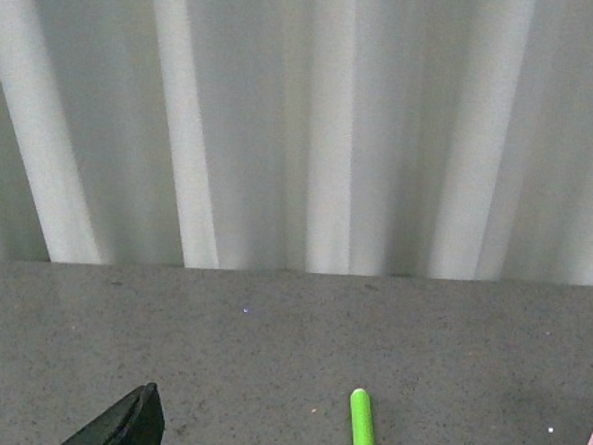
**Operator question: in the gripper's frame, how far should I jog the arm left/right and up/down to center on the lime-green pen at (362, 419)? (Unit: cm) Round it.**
right 2, down 24

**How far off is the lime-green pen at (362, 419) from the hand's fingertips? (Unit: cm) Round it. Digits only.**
35

